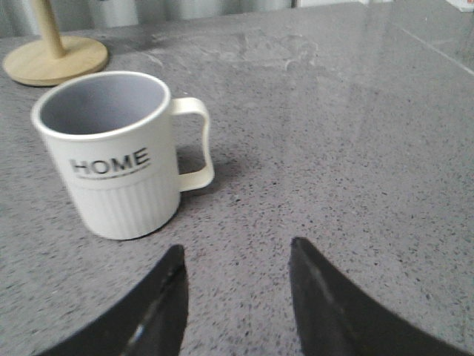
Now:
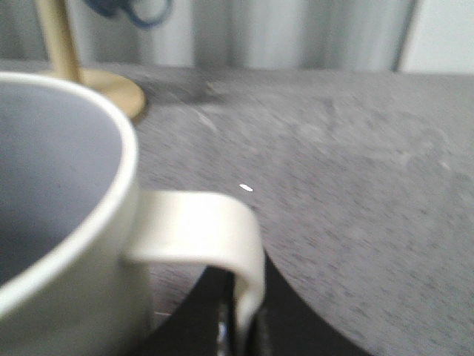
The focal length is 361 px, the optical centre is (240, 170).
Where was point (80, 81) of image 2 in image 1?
[61, 46]
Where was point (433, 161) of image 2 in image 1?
[305, 62]
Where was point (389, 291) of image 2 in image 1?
[265, 125]
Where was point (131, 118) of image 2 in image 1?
[101, 64]
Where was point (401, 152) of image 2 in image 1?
[286, 60]
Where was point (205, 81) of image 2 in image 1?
[150, 33]
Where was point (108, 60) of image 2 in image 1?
[70, 28]
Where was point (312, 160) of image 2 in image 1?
[228, 73]
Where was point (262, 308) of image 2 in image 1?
on the gripper
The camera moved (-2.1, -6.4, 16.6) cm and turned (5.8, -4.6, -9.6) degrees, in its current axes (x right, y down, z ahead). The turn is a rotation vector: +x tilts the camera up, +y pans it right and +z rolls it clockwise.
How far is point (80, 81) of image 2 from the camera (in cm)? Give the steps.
In image 1: (61, 46)
Lens distortion: small
Corrected for the turn = (61, 46) rotated by (-5.8, 4.6, 9.6) degrees = (119, 65)
Disparity in x = 119 - 80 = 39 px
Pixels from centre = 119 - 240 = -121 px
Depth = (focal length × move right - pixels from centre × move ahead) / disparity = (361 × (-2.1) - (-121) × 16.6) / 39 = (-758.1 - (-2008.6)) / 39 = 1250.5 / 39 = 32.1 cm
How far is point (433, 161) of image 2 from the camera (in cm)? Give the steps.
In image 1: (305, 62)
Lens distortion: small
Corrected for the turn = (305, 62) rotated by (-5.8, 4.6, 9.6) degrees = (348, 114)
Disparity in x = 348 - 433 = -85 px
Pixels from centre = 348 - 240 = 108 px
Depth = (focal length × move right - pixels from centre × move ahead) / disparity = (361 × (-2.1) - 108 × 16.6) / (-85) = (-758.1 - 1792.8) / (-85) = -2550.9 / (-85) = 30.0 cm
